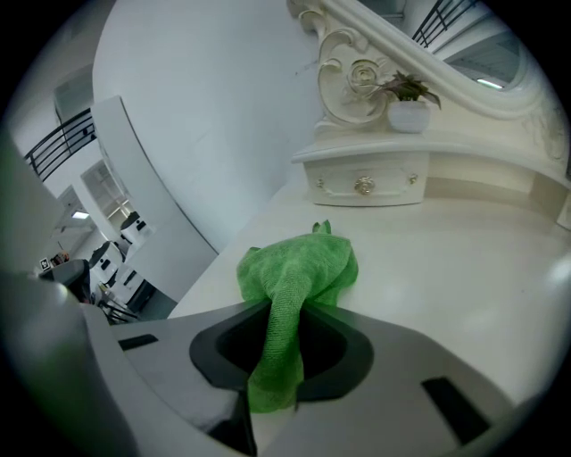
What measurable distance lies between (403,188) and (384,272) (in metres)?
0.116

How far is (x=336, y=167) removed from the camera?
0.542 ft

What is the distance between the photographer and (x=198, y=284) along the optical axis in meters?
0.183

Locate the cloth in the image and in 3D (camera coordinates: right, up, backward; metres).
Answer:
(302, 263), at (0.013, -0.027, -0.109)

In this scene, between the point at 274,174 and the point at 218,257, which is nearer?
the point at 218,257

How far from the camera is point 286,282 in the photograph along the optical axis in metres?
0.099

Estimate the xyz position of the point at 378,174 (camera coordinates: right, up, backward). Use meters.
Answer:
(0.115, 0.070, -0.142)

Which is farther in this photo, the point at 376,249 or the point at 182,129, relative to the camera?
the point at 182,129

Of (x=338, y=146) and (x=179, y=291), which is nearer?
(x=338, y=146)

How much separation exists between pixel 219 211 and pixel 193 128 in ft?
1.362

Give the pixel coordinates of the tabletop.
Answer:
(463, 267)

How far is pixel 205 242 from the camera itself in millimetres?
1151

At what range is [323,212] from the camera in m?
0.213

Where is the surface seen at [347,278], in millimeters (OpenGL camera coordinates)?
(59, -47, -121)

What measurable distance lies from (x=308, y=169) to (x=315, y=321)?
0.193 meters

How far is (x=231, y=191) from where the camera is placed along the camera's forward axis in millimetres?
528

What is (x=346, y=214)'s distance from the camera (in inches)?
7.47

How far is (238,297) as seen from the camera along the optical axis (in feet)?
0.477

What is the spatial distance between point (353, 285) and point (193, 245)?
4.267 ft
